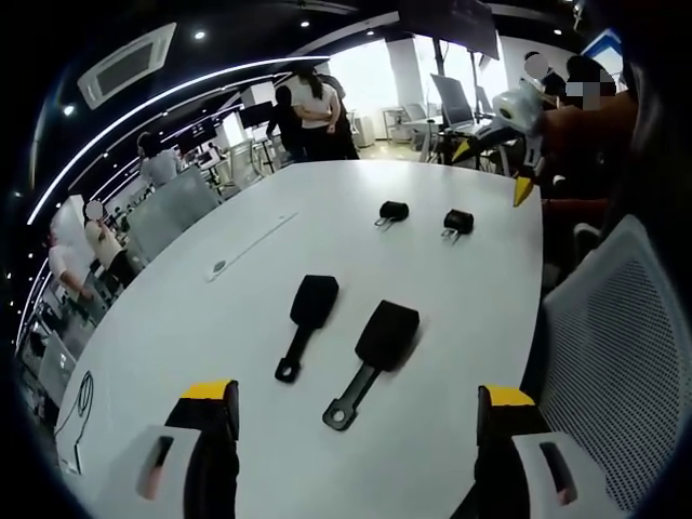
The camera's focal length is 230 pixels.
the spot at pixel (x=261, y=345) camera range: 0.29 m.
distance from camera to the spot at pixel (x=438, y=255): 0.35 m.
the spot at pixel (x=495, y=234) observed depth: 0.36 m.
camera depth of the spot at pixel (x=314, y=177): 0.75 m.
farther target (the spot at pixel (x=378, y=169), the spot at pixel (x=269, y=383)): The spot at pixel (x=378, y=169).
